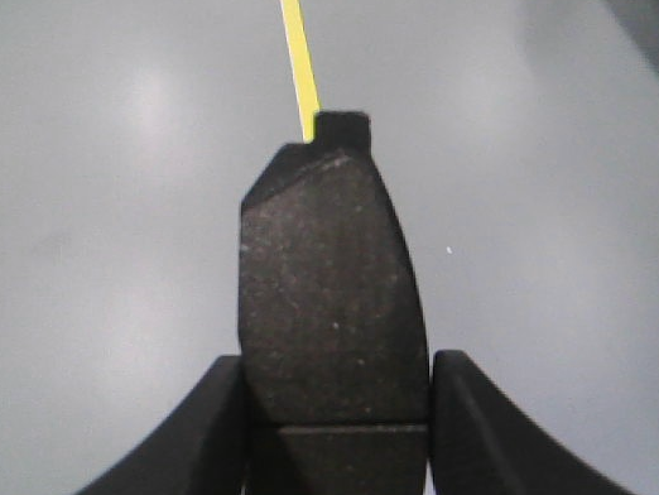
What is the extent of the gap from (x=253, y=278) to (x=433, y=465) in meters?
0.05

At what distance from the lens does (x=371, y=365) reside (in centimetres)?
10.8

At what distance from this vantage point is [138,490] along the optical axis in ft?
0.24

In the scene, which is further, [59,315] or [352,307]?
[59,315]

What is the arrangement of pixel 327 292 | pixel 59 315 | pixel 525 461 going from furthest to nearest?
1. pixel 59 315
2. pixel 327 292
3. pixel 525 461

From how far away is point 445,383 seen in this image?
0.350ft

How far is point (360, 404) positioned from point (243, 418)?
2.0 cm

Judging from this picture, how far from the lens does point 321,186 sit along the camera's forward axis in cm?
11.3

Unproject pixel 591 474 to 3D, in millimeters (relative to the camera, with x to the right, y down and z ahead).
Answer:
(32, 28, 77)

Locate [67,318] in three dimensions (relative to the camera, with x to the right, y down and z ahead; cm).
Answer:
(-50.1, 13.7, 120.6)

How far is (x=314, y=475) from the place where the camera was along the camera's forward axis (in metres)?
0.11

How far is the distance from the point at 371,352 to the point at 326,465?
0.02 meters

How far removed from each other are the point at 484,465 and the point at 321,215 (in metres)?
0.05

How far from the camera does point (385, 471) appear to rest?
11.0 cm

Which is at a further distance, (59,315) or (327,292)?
(59,315)

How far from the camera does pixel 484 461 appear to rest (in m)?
0.08

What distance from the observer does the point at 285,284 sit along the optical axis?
10.7cm

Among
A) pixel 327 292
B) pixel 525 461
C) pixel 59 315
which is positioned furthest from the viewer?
pixel 59 315

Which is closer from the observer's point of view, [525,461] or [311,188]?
[525,461]

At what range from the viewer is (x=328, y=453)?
10.8 centimetres

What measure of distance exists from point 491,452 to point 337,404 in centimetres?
3.2

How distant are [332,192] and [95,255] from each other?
1264mm

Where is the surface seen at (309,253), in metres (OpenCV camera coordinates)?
(-0.004, 0.001, 0.109)
